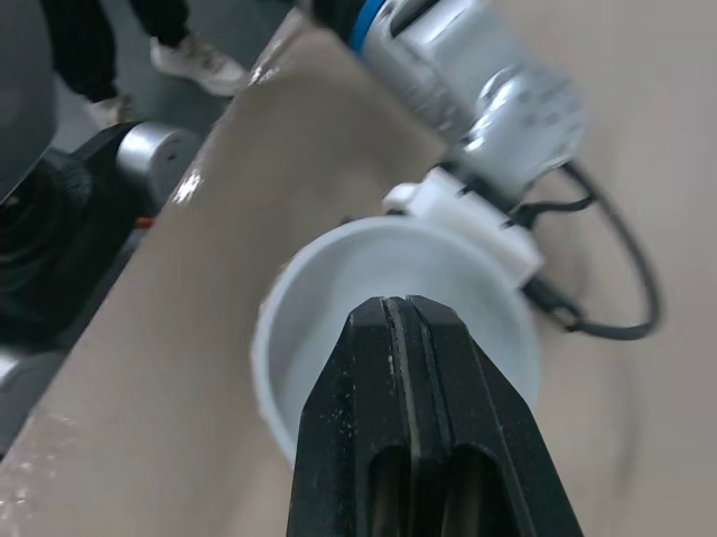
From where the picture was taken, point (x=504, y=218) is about 17.9 cm away.
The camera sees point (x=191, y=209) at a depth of 25.4 cm.
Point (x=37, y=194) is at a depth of 31.0 cm.
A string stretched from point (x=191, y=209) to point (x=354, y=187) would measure 9.9 cm.
